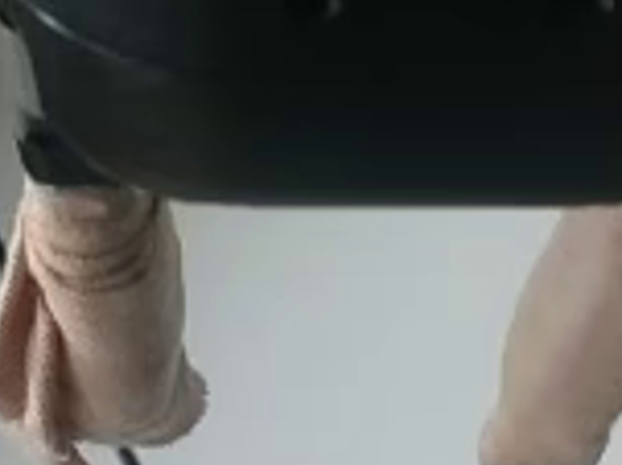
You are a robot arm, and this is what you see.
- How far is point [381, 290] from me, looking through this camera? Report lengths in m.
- Close to 1.380 m.
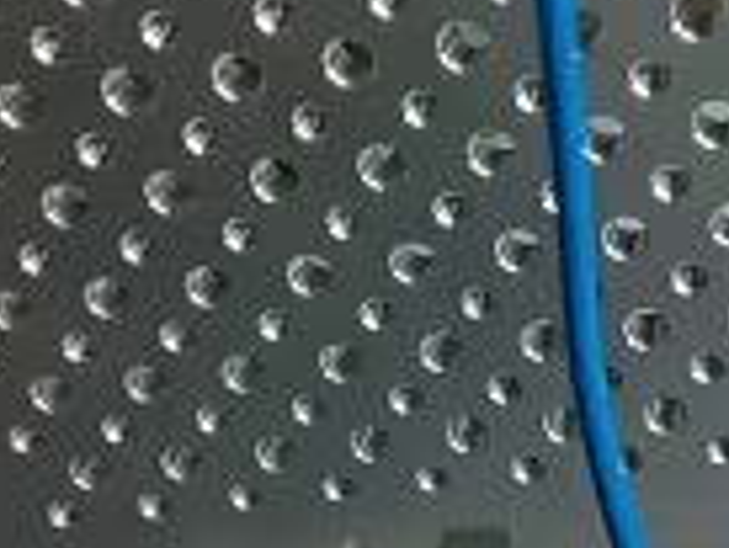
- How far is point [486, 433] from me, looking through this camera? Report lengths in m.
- Close to 0.318 m.
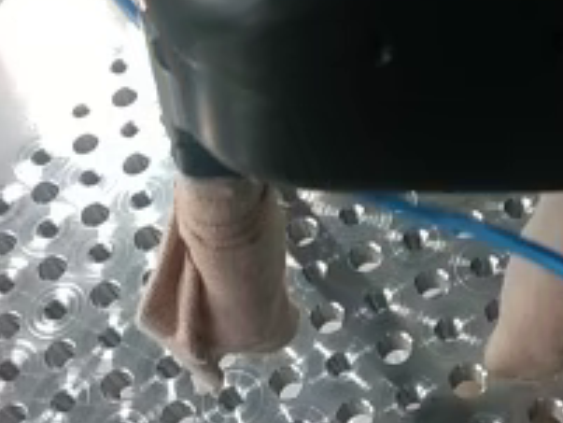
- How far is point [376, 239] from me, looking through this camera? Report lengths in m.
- Close to 0.227 m.
